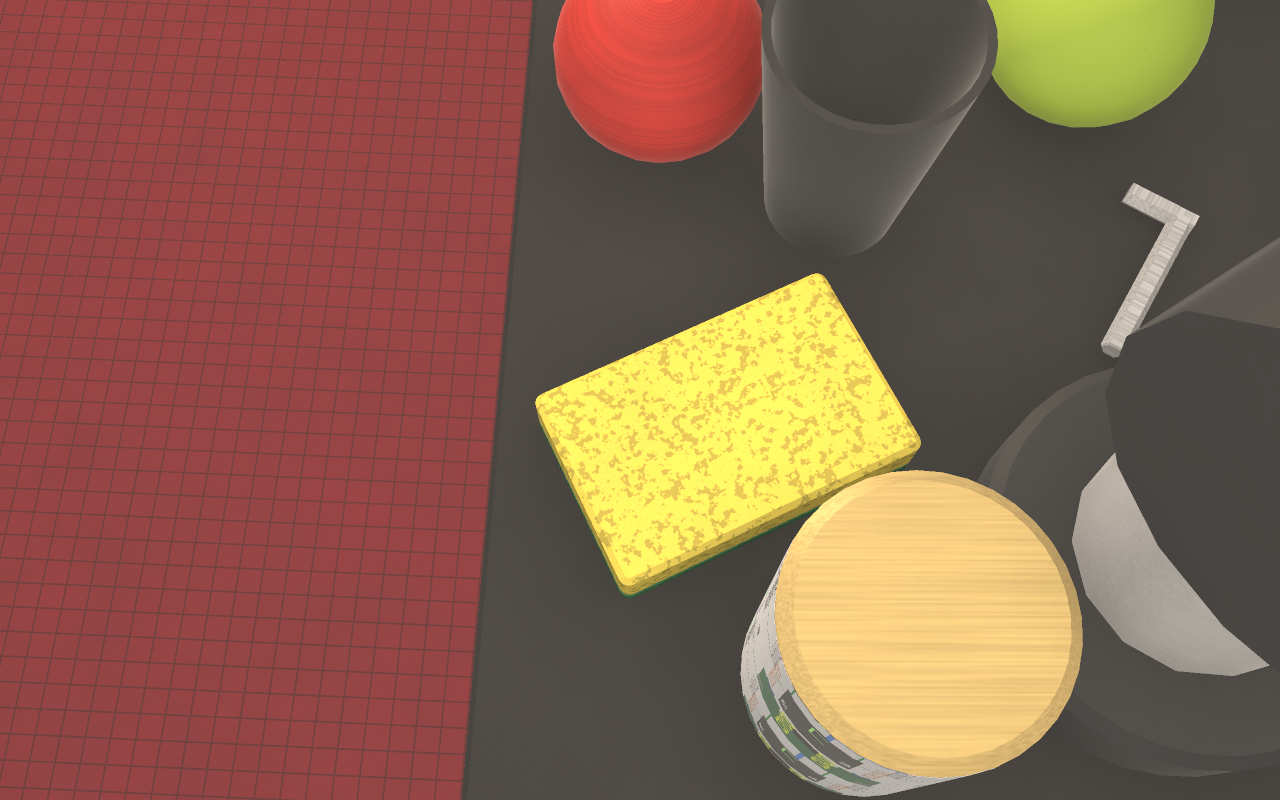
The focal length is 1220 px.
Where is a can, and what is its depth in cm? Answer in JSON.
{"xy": [911, 637], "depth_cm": 28.8}
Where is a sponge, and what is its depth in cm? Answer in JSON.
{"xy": [724, 433], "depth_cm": 39.6}
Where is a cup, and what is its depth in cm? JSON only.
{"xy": [870, 80], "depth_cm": 42.5}
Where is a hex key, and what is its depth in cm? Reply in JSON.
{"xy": [1153, 264], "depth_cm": 43.6}
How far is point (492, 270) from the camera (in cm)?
114.2
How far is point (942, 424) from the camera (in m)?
0.423
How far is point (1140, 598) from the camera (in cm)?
33.8
